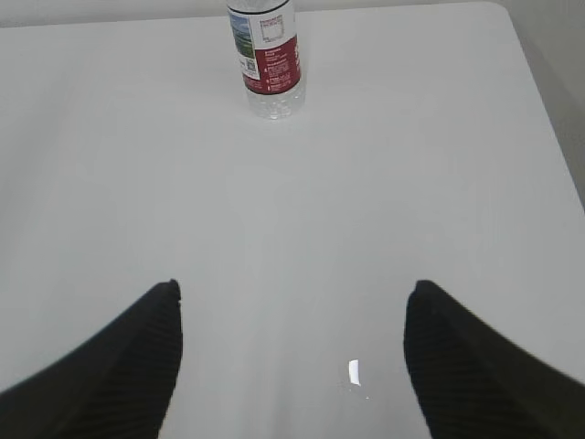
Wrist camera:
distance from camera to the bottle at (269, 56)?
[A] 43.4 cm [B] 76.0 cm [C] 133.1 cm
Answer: [A]
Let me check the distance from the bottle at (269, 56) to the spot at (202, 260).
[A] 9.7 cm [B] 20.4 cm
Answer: [B]
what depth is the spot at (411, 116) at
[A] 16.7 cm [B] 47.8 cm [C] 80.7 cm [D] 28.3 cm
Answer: [B]
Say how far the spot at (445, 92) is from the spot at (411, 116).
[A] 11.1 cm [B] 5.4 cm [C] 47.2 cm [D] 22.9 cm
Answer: [B]
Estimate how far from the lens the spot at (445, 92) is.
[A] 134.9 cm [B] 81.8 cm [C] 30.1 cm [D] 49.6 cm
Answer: [D]
